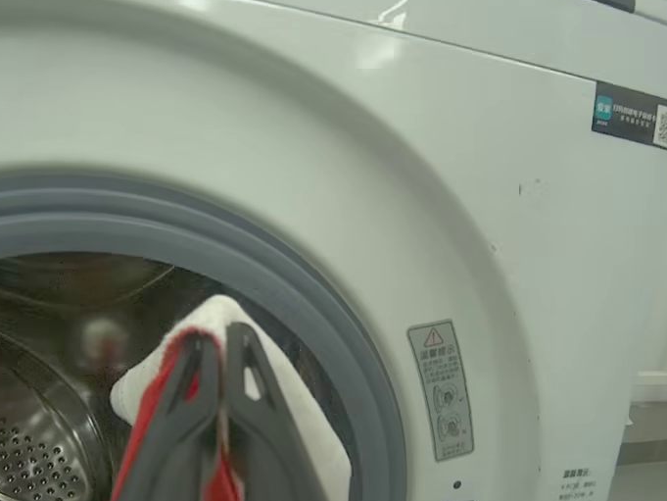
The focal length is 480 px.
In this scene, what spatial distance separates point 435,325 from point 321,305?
0.215 feet

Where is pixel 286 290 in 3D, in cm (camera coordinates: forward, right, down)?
(21.4, -2.1, 1.8)

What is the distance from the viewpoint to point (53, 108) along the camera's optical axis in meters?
0.168

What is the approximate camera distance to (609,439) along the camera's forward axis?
0.974 ft

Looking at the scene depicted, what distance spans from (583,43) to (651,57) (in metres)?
0.046

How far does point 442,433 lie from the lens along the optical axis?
271 millimetres

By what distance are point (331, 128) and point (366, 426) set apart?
5.75 inches

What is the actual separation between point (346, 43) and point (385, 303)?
12.0cm

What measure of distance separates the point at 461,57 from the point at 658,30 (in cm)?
12.3

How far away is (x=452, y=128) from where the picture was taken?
0.748 ft

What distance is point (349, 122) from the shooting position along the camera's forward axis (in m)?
0.215

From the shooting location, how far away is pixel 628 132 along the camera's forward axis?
27.2 centimetres

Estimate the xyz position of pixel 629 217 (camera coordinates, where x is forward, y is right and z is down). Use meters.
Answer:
(0.277, 0.150, -0.017)

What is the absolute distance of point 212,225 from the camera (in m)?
0.196

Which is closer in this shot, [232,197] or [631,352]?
[232,197]

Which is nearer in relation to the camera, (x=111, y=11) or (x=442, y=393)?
(x=111, y=11)

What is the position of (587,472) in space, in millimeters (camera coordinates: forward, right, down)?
(293, 139, 123)

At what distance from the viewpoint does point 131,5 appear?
0.173 metres

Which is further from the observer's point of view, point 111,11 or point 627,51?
point 627,51

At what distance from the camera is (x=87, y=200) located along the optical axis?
176mm

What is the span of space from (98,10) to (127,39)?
0.015m
